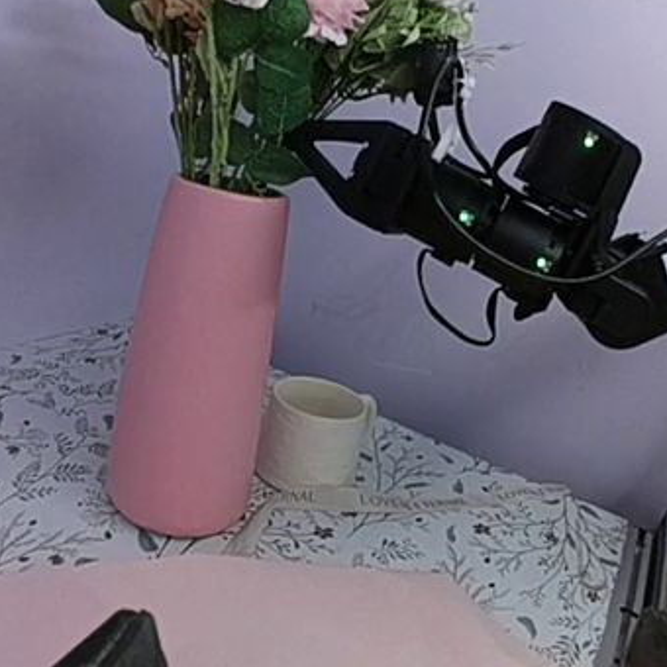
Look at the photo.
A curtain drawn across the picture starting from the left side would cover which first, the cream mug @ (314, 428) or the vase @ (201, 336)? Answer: the vase
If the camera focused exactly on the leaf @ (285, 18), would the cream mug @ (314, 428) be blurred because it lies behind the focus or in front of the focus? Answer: behind the focus
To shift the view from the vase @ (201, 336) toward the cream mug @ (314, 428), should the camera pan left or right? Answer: right
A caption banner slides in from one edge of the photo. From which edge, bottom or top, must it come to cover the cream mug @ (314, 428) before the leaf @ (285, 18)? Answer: bottom
